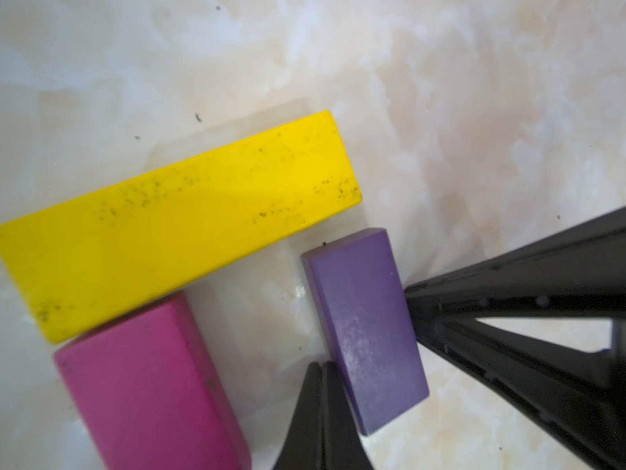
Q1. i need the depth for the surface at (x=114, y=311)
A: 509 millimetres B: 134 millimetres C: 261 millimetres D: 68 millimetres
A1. D

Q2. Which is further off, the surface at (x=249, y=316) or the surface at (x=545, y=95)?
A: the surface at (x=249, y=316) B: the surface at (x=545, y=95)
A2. B

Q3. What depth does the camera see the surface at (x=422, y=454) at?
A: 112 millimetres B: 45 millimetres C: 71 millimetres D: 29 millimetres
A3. A

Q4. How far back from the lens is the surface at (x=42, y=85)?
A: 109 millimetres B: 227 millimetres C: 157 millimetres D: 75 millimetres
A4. D

